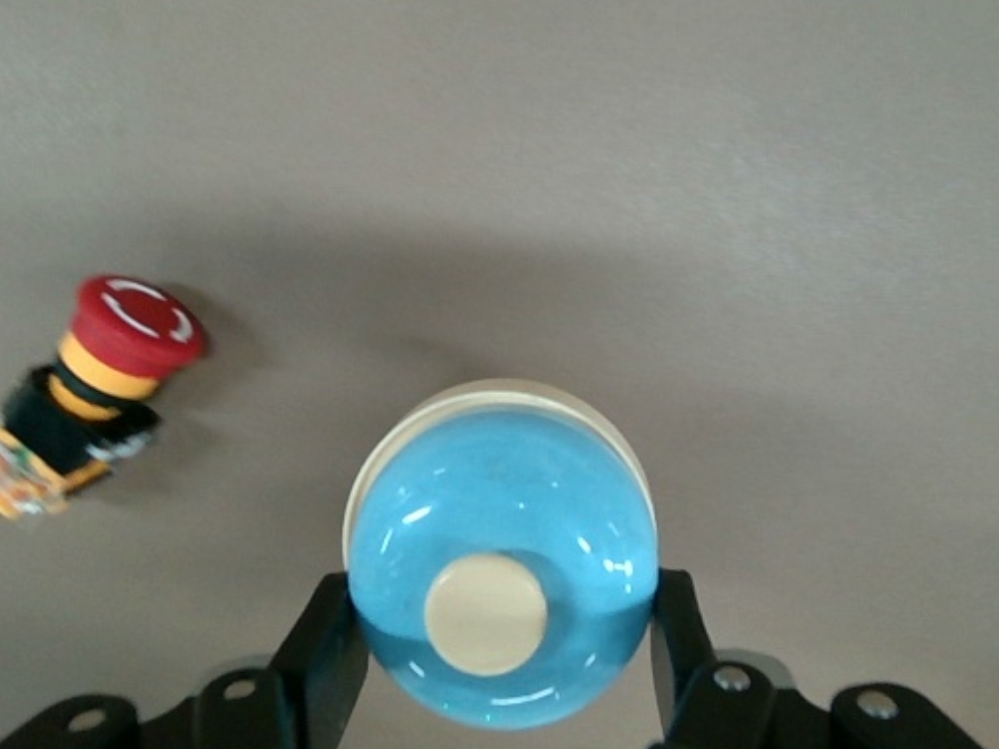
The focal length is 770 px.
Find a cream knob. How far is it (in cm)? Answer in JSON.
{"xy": [488, 614], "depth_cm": 12.5}
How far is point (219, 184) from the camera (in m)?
0.250
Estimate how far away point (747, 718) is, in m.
0.104
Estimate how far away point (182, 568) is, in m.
0.266
